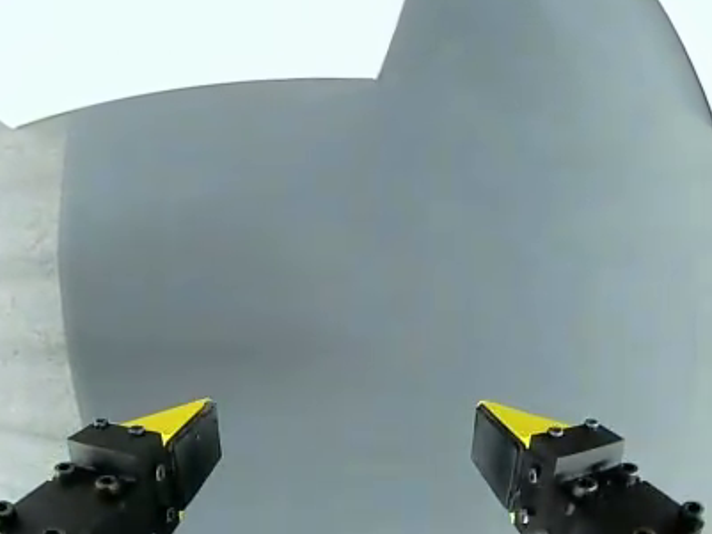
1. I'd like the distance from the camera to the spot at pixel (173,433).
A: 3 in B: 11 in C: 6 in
A
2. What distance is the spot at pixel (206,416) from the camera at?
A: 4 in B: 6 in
A
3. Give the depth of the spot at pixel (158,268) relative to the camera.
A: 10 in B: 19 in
A
